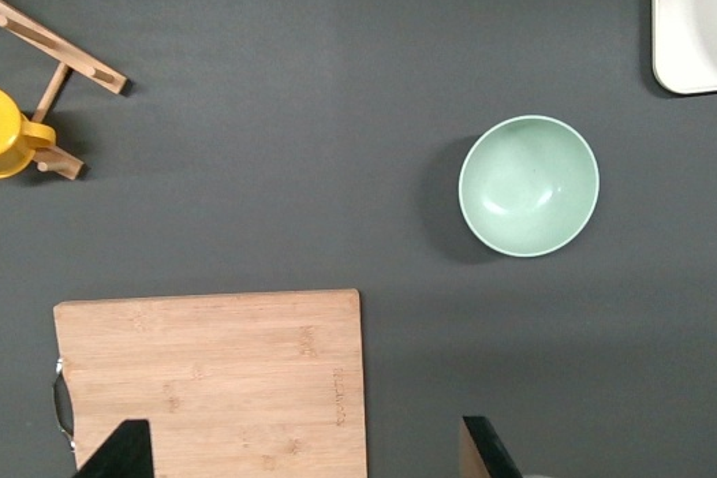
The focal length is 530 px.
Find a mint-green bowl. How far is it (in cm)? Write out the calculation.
Position in the image: (530, 174)
Edges: (529, 116), (529, 256)
Size in pixels = 256 - 116 = 140 px
Real size ~ 13.6 cm
Depth = focal length * real size / size in pixels = 530 * 13.6 / 140 = 51.5 cm
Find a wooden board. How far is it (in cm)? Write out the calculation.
Position in the image: (247, 388)
Edges: (72, 403), (363, 391)
Size in pixels = sqrt((363 - 72)**2 + (403 - 391)**2) = 291 px
Real size ~ 32.5 cm
Depth = focal length * real size / size in pixels = 530 * 32.5 / 291 = 59.2 cm
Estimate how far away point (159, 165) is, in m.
0.556
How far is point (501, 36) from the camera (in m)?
0.535
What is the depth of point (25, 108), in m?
0.545
